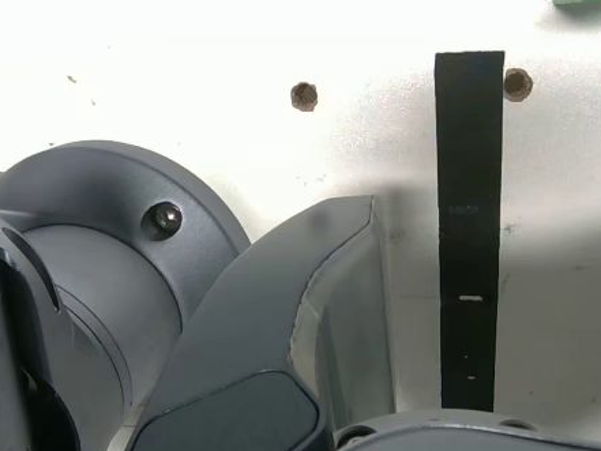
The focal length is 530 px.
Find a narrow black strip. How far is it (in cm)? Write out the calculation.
Position in the image: (469, 221)
Edge pixels: (439, 232), (499, 232)
Span in pixels = 499 − 439 = 60 px
True span ≈ 2.0 cm
Distance = focal length × true span / span in pixels = 530 × 2.0 / 60 = 17.7 cm
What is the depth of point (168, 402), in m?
0.072
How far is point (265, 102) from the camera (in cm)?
16.7
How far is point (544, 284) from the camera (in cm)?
18.0
